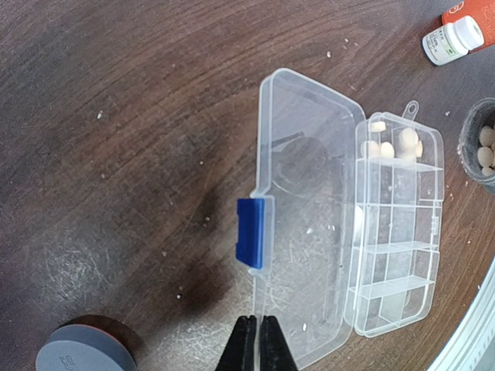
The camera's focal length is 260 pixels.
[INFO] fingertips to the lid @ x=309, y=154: right 2.6 cm; up 5.1 cm; forward 6.1 cm
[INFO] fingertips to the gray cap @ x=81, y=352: left 7.7 cm; down 1.1 cm; back 1.8 cm
